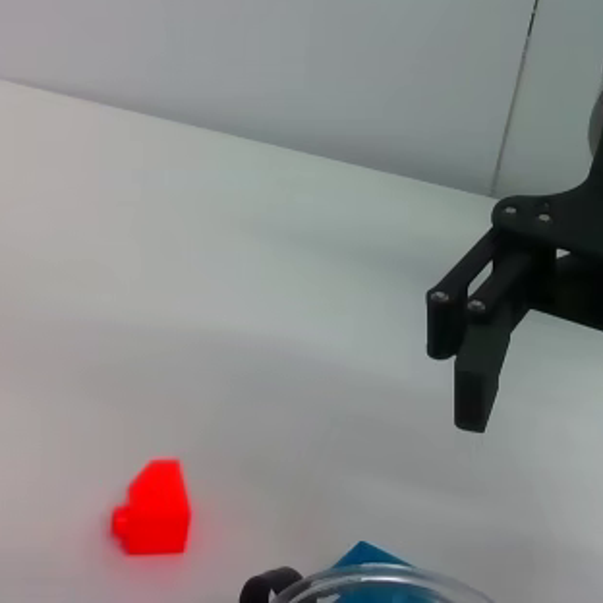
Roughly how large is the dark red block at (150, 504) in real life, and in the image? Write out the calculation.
True span ≈ 3.1 cm
Endpoints: (150, 462), (150, 553)
Span in pixels = 553 - 462 = 91 px
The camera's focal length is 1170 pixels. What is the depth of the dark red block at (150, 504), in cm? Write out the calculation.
Depth = focal length × true span / span in pixels = 1170 × 3.1 / 91 = 39.9 cm
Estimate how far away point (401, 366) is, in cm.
55.1
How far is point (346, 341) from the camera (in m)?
0.566
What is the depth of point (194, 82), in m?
0.843
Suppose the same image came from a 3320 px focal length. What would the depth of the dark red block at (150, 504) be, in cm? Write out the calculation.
Depth = focal length × true span / span in pixels = 3320 × 3.1 / 91 = 113.1 cm
